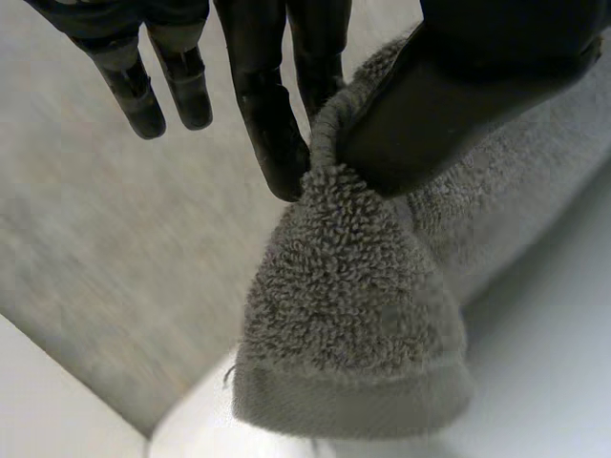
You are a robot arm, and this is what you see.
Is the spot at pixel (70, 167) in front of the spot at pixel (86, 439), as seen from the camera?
no
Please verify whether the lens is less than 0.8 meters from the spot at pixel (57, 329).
yes
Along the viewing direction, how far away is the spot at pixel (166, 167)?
approximately 0.606 meters
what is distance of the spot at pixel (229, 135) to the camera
approximately 0.637 meters
